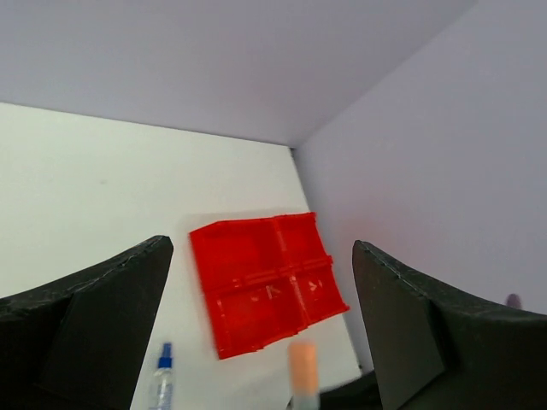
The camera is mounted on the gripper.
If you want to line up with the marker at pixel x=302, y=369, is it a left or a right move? Right.
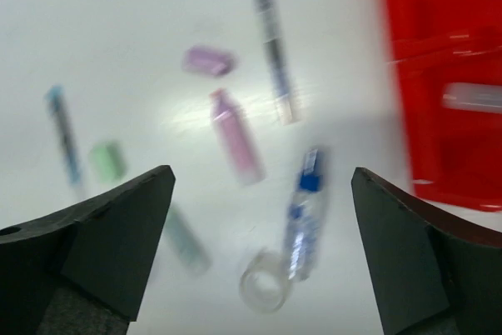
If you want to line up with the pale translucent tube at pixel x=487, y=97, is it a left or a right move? Right.
